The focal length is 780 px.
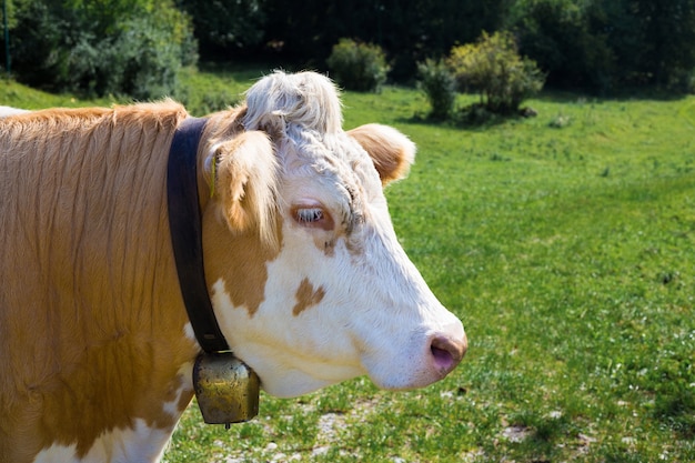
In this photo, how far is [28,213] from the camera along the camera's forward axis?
240cm

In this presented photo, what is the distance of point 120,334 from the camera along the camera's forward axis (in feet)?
7.96

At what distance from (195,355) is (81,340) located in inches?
13.8

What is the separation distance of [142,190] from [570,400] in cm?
451

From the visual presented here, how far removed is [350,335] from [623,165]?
23.1 metres

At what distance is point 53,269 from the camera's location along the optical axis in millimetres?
2377

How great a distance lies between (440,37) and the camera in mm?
50281

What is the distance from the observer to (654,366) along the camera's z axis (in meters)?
6.65

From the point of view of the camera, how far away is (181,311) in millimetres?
2414

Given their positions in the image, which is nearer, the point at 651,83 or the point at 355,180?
the point at 355,180

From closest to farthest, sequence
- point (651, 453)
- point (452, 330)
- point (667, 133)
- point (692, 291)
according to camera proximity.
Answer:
point (452, 330) < point (651, 453) < point (692, 291) < point (667, 133)

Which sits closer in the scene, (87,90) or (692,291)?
(692,291)

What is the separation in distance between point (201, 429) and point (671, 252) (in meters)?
8.39

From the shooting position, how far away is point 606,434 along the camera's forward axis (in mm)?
5418

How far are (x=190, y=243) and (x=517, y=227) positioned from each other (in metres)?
11.8

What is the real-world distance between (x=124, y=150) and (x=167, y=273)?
42cm

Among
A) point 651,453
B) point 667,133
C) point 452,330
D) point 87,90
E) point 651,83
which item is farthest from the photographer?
point 651,83

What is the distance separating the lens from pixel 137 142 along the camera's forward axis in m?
2.47

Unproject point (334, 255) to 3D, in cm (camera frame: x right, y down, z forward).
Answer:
(-4, 7, 237)

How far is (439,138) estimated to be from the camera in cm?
2706

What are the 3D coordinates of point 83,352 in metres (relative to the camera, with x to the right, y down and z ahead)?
(-0.81, 0.37, 2.39)

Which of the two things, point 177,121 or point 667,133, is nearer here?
point 177,121

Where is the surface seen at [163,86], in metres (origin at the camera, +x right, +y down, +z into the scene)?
(-6.87, -5.44, 29.06)
